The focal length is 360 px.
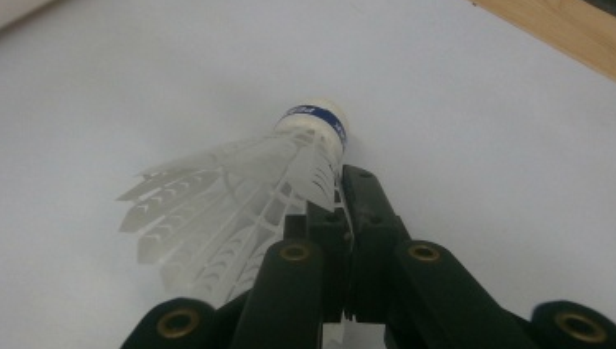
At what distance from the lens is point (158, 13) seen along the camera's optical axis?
0.177 metres

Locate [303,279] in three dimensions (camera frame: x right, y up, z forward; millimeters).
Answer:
(-1, -19, 66)

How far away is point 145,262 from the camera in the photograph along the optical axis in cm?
11.5

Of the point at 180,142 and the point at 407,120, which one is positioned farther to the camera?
the point at 407,120

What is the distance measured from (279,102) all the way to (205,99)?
0.033m

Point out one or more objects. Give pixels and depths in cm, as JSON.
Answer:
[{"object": "shuttlecock", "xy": [251, 203], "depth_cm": 12.3}]

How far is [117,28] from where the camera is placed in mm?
169

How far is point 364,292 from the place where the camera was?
0.077m

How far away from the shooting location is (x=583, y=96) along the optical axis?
0.189 meters

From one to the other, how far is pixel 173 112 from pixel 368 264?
11.3 cm

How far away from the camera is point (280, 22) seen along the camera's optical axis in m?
0.185

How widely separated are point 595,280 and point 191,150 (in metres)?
0.169

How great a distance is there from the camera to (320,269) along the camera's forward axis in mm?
68

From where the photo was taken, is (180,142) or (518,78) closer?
(180,142)

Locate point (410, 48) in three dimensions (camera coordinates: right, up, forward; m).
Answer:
(0.054, 0.066, 0.188)

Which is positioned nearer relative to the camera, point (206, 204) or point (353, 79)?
point (206, 204)

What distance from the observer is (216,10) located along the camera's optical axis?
183mm

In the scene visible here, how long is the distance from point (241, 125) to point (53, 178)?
74mm
